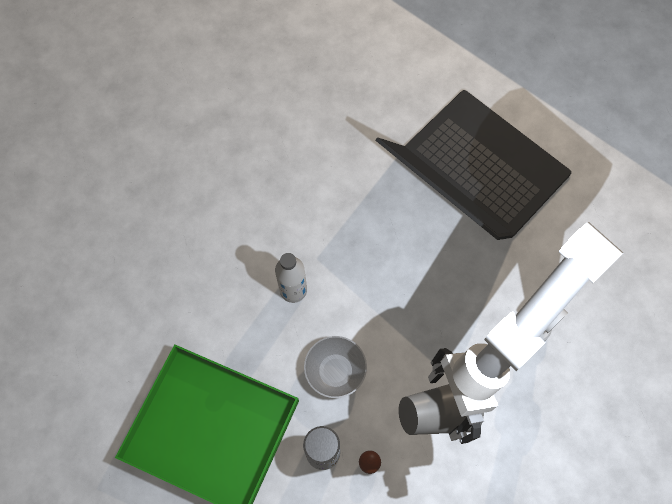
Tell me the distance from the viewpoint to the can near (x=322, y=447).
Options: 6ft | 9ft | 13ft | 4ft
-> 4ft
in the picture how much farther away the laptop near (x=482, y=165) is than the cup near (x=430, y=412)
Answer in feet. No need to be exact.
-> 2ft
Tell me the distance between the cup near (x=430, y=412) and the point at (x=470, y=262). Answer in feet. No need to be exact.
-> 2ft
